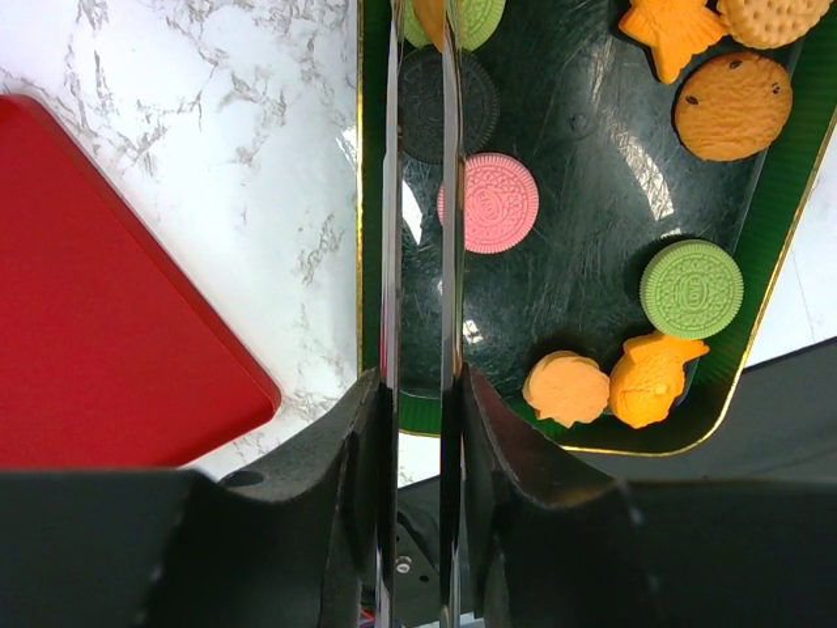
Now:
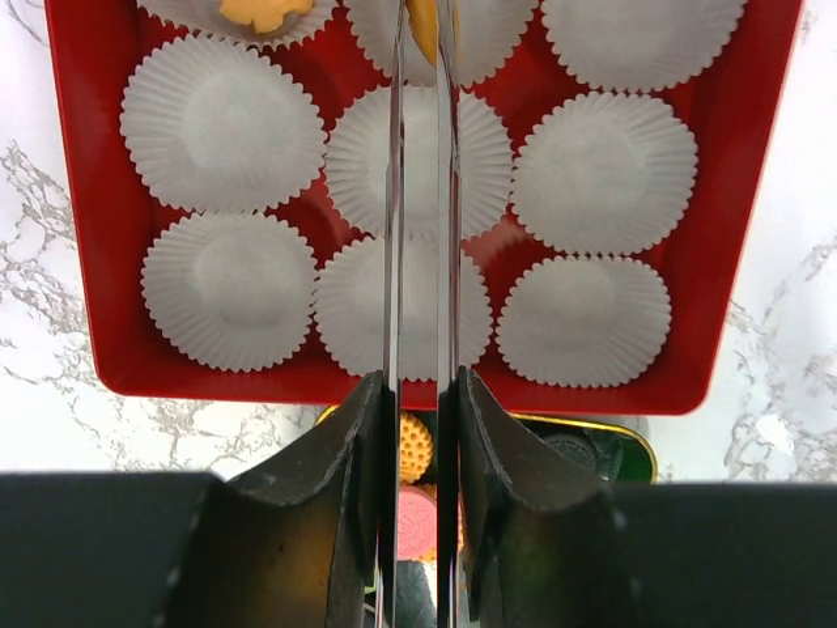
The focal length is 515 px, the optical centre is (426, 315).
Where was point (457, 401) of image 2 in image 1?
on the gripper
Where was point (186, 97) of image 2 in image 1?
out of view
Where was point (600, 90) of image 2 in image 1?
out of view
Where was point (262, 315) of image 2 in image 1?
out of view
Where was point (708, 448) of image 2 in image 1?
out of view
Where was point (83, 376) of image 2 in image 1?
out of view
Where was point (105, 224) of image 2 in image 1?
out of view
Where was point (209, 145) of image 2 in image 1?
out of view
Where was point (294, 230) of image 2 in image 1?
out of view
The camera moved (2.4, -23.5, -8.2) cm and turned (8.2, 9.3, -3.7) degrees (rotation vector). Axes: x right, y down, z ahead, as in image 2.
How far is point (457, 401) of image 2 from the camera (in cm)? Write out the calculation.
In image 1: it moves with the camera, so can't triangulate
Depth ≈ 12.8 cm
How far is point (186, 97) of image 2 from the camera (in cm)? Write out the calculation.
In image 1: out of view, so can't triangulate
Depth ≈ 20.3 cm
